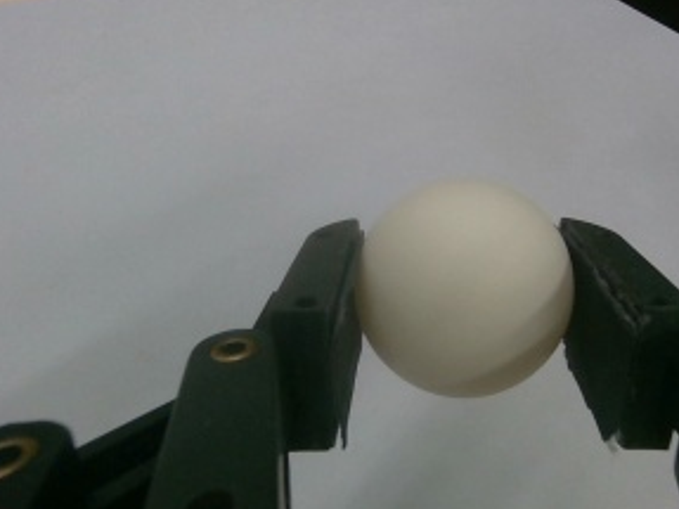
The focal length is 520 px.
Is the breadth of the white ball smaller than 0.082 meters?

yes

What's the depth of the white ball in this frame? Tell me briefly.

Maybe 0.068 meters.

